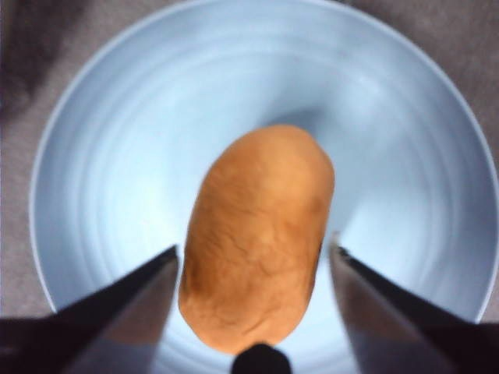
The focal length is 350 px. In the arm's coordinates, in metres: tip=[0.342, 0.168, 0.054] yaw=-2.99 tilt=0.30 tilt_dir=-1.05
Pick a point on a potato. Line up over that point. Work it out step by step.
Potato: at (257, 242)
Where the gripper would land: (255, 253)
Gap right in the image ≈ 0.002 m
Gap up in the image ≈ 0.009 m
Image right, in the arm's axes = (cos(yaw), sin(yaw)) = (cos(-2.99), sin(-2.99)) = (-0.989, -0.151)
Image up, in the arm's axes = (-sin(yaw), cos(yaw)) = (0.151, -0.989)
Move = gap right × image right + gap up × image up = 0.002 × (-0.989, -0.151) + 0.009 × (0.151, -0.989) = (-0.001, -0.009) m
New position = tip + move = (0.342, 0.168) + (-0.001, -0.009) = (0.341, 0.159) m
Distance to move = √((-0.001)² + (-0.009)²) = 0.009 m
Lined up to begin with (within 0.02 m)? 0.009 < 0.02, so yes
